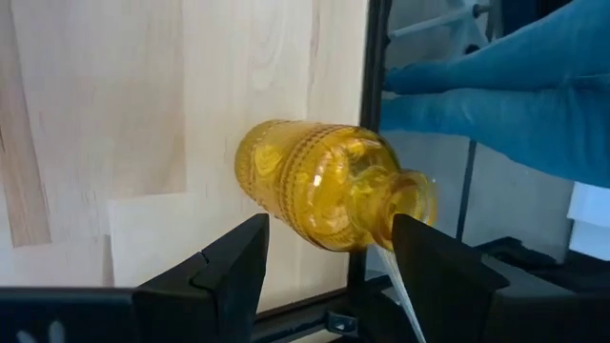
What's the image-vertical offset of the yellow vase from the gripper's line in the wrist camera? 0.4 inches up.
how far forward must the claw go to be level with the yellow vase 1.1 inches.
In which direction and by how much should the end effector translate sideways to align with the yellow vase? 0.2 inches to the left.
